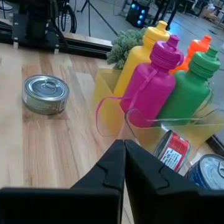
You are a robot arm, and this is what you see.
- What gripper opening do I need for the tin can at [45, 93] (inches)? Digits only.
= 3.1
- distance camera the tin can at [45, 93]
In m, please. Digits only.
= 0.370
